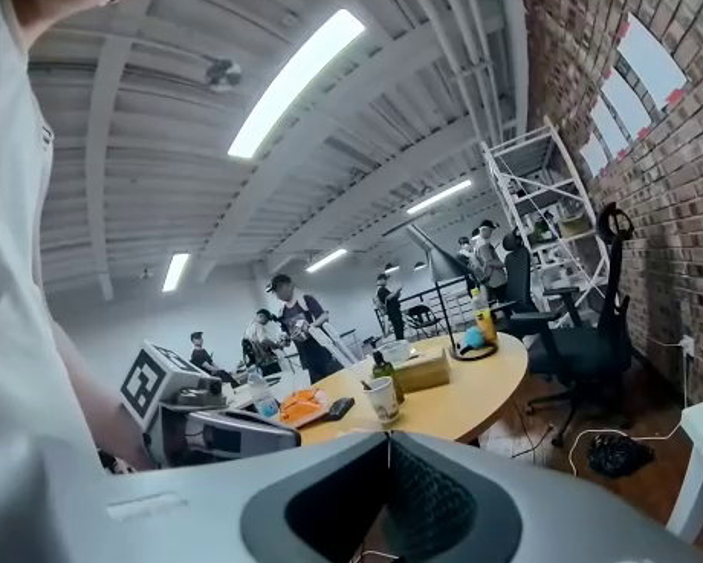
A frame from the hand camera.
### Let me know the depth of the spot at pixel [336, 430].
0.54 metres.

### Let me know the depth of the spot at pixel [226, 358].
4.17 metres.

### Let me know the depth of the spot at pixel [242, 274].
5.15 metres.

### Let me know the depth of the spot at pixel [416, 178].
3.77 metres.

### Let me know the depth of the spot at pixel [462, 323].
4.09 metres.

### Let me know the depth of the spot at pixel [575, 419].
0.79 metres.

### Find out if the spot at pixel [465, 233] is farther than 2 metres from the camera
Yes.

